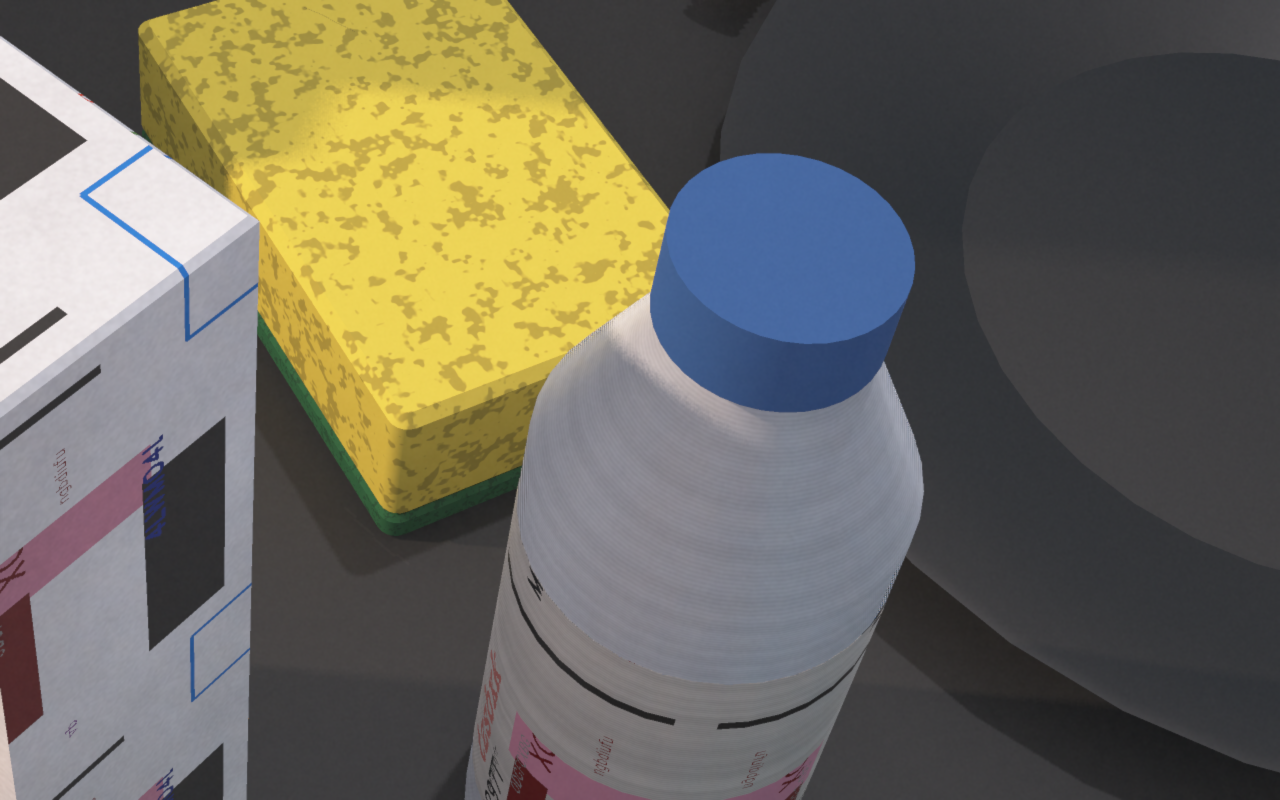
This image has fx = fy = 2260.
1. How far is the spot at pixel (763, 95) from where the picture was taken, in inches?
18.1 inches.
2. Tell me the distance from the viewpoint to the sponge at (407, 221). Report lengths in inches.
15.8 inches.
3. Is the spot at pixel (119, 430) nearer to the point the photo was taken from than the bottle at (709, 506)? Answer yes or no.
Yes.
